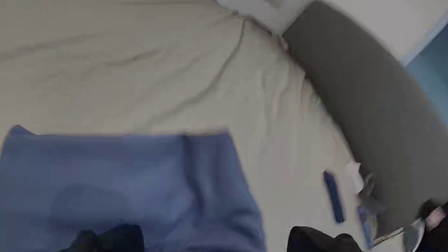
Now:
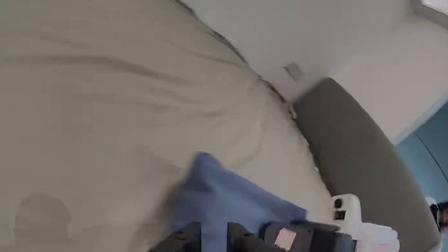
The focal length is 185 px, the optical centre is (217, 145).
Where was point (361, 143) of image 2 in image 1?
[366, 66]
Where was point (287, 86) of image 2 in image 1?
[270, 16]
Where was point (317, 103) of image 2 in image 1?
[309, 28]
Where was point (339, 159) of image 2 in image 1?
[344, 87]
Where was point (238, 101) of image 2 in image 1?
[187, 37]
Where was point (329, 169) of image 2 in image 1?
[335, 100]
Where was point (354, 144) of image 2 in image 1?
[359, 67]
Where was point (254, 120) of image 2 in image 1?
[212, 53]
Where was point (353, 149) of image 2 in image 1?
[359, 74]
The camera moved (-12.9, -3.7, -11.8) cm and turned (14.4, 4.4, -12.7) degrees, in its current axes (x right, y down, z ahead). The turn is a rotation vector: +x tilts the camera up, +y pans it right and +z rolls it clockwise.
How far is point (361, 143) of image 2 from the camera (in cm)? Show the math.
Match in image 1: (366, 66)
Lens distortion: too large to triangulate
Estimated depth ≈ 92.3 cm
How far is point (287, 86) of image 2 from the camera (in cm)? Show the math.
Match in image 1: (270, 16)
Lens distortion: too large to triangulate
Estimated depth ≈ 150.9 cm
